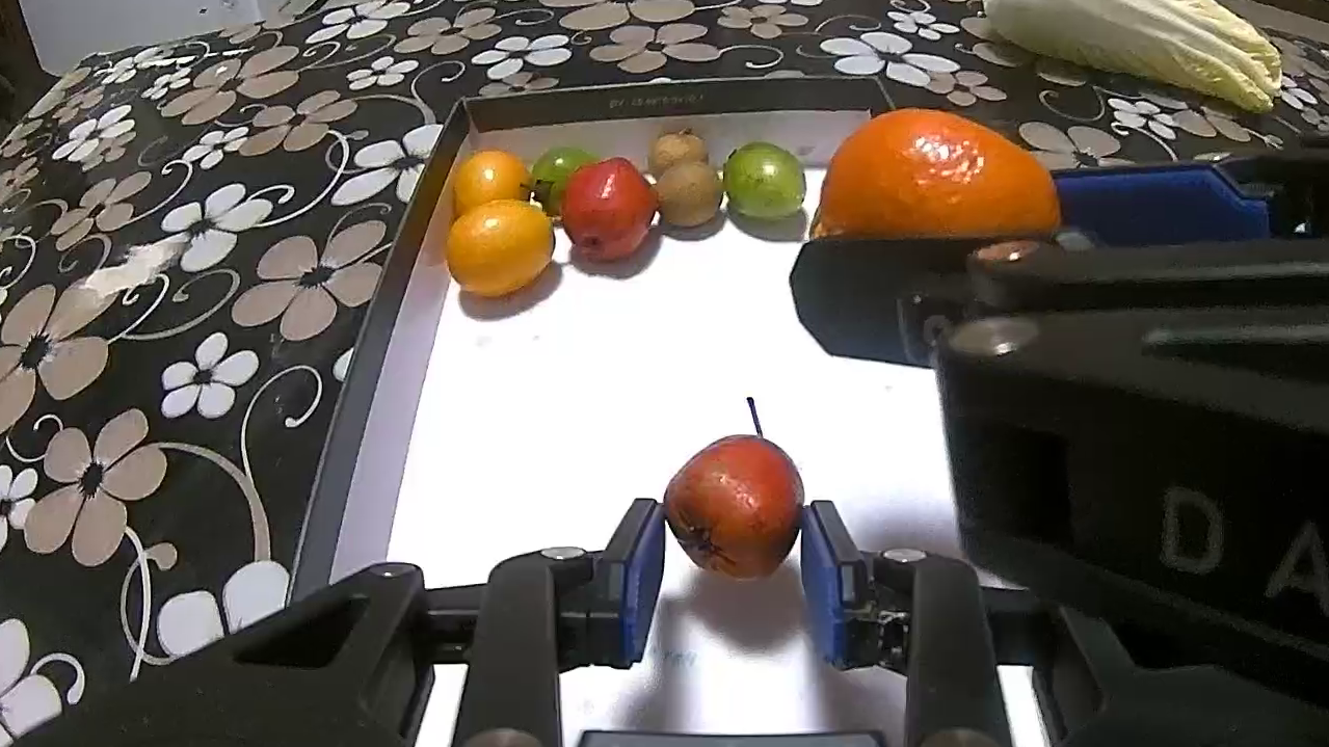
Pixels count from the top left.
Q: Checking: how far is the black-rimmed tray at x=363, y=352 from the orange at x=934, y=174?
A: about 16.2 cm
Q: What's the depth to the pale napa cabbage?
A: about 38.1 cm
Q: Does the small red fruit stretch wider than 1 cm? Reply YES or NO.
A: YES
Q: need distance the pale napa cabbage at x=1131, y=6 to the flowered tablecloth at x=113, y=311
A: about 55.4 cm
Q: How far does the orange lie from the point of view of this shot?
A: about 11.4 cm
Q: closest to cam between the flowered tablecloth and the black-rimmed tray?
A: the black-rimmed tray
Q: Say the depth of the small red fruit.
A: about 14.8 cm
